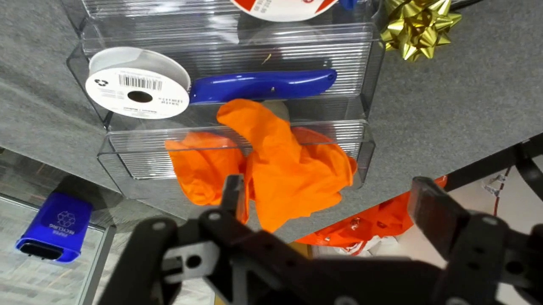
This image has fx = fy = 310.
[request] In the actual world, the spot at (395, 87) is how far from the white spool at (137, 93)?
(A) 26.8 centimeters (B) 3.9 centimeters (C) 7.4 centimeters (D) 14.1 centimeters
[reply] A
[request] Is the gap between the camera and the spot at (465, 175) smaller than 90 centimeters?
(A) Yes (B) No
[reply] B
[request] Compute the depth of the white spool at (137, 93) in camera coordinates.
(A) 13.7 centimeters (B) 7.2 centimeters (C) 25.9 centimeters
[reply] C
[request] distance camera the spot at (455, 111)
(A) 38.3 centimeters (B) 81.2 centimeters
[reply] A
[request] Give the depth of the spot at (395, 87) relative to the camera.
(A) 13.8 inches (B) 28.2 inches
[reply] A
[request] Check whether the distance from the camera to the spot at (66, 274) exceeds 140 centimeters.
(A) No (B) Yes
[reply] B
